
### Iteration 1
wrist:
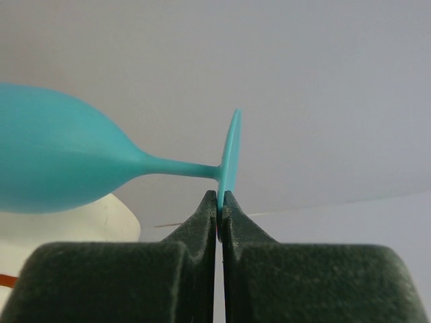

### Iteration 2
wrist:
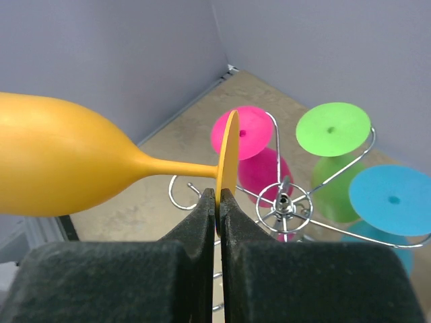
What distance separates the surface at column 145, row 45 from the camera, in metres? 0.71
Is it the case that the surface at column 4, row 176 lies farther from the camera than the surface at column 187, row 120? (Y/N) N.
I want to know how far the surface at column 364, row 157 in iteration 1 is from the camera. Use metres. 0.46
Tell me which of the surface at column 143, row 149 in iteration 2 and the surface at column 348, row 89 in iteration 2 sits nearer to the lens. surface at column 348, row 89 in iteration 2
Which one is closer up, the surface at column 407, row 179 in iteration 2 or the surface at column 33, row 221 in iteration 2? surface at column 407, row 179 in iteration 2
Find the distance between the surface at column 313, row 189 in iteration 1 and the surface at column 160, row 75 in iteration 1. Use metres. 0.36
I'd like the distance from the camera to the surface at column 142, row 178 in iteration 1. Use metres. 0.56
